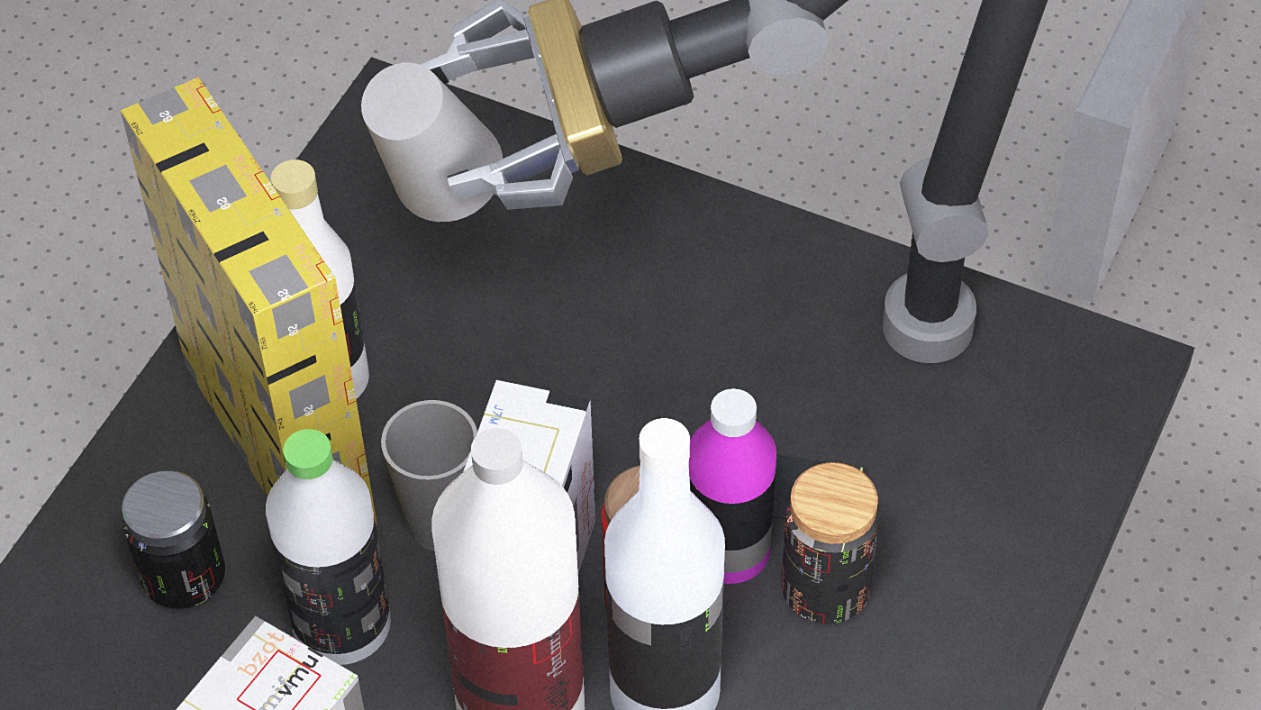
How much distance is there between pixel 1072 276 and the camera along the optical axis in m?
3.113

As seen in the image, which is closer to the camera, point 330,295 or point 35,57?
point 330,295

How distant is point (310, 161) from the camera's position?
2.041 m

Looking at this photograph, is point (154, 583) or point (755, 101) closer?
point (154, 583)

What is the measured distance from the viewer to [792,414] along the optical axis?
1.888 m

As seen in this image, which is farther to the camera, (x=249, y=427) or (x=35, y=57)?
(x=35, y=57)

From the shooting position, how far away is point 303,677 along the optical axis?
167.2 centimetres

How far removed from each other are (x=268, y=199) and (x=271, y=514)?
0.205 metres

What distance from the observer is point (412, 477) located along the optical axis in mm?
1729

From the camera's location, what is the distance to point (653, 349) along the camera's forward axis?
1925 mm

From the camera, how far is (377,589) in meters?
1.726

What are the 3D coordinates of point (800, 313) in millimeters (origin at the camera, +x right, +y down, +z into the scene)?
(130, -32, 1944)

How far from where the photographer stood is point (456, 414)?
5.793 feet

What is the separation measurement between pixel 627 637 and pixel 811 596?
0.169 m

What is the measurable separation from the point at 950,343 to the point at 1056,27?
161.7 cm

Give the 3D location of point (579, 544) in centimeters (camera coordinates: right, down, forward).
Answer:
(-3.6, 13.3, 178.6)

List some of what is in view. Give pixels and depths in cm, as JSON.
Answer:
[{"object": "box", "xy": [243, 286], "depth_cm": 159.9}]

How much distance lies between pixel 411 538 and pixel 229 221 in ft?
1.015
